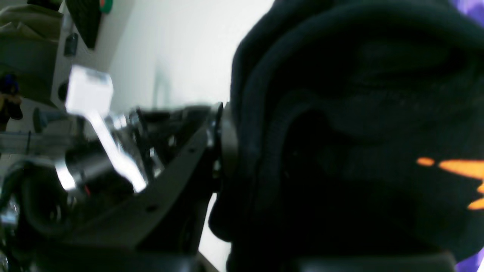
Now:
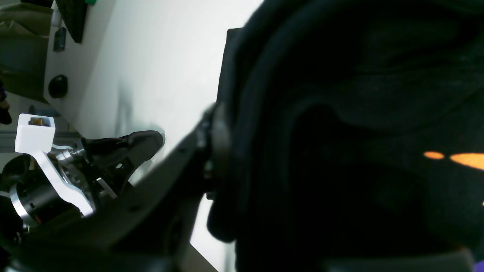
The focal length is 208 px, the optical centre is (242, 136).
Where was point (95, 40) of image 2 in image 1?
[108, 48]
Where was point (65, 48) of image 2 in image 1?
[76, 54]
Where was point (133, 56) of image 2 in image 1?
[146, 65]
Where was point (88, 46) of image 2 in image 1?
[100, 54]
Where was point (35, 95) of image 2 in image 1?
[41, 98]
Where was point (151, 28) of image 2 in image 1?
[165, 40]
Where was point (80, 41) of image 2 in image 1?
[93, 48]
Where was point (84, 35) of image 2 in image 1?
[97, 42]
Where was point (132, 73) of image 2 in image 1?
[144, 81]
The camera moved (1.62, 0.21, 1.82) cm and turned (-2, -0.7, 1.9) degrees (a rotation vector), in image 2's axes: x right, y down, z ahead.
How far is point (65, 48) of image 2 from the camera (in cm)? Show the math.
Same point in image 1: (76, 54)
Lens distortion: small
Corrected for the turn = (76, 54) rotated by (2, 0.7, -1.9) degrees = (75, 52)
Parallax in x = 75 - 65 = 10 px
Pixels from centre = 75 - 242 = -167 px
Depth = (focal length * move right - pixels from centre * move ahead) / parallax = (208 * 1.62 - (-167) * 1.82) / 10 = (336.96 - (-303.94)) / 10 = 640.9 / 10 = 64.1 cm
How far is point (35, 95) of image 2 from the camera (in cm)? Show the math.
Same point in image 1: (41, 98)
Lens distortion: small
Corrected for the turn = (41, 98) rotated by (2, 0.7, -1.9) degrees = (43, 98)
Parallax in x = 43 - 35 = 8 px, too small to triangulate
Depth: about 101.7 cm
